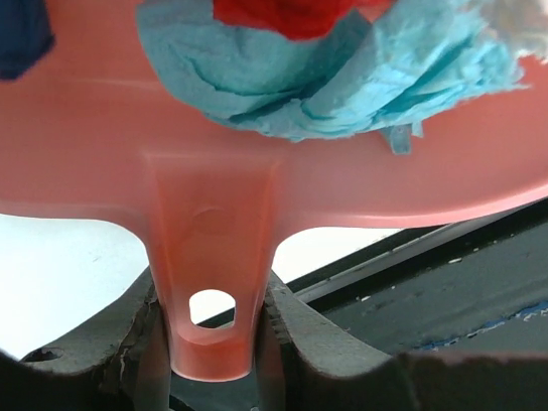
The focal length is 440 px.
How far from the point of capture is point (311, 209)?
0.092 m

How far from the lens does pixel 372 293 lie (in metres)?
0.224

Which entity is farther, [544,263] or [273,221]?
[544,263]

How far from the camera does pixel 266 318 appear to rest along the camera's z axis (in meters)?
0.094

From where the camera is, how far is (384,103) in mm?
73

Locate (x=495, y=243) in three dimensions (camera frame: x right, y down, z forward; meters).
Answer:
(0.099, 0.017, 0.209)

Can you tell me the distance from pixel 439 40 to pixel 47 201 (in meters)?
0.074

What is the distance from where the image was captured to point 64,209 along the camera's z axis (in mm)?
84

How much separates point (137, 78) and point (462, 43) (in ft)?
0.215

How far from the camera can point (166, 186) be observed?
0.299 ft

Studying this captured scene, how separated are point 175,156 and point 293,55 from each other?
32mm

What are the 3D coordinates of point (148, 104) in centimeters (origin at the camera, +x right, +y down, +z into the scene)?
(-2.8, -2.3, 9.5)

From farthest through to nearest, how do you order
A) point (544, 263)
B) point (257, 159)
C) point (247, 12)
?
point (544, 263)
point (257, 159)
point (247, 12)

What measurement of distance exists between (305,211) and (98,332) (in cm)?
4.8

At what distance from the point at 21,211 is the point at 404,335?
0.216 m

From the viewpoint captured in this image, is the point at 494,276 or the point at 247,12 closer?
the point at 247,12

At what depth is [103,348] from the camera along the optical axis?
0.072 metres

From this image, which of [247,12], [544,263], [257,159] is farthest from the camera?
[544,263]

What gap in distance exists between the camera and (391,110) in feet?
0.250

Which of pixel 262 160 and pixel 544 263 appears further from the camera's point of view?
pixel 544 263

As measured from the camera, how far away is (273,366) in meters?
0.077

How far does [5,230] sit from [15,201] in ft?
0.330

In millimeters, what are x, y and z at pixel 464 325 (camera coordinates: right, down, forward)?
(101, 65, 246)
